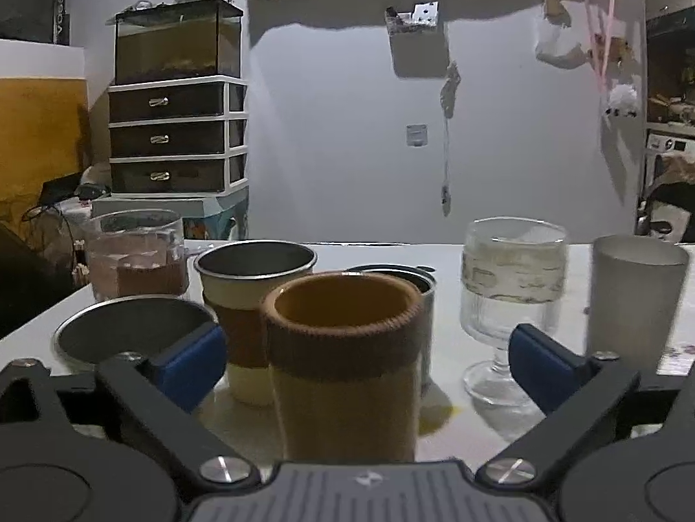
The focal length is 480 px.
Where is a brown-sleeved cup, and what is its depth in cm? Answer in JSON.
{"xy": [345, 339], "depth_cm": 17.9}
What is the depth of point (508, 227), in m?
0.327
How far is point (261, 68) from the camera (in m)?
1.253
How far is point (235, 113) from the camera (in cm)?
115.7
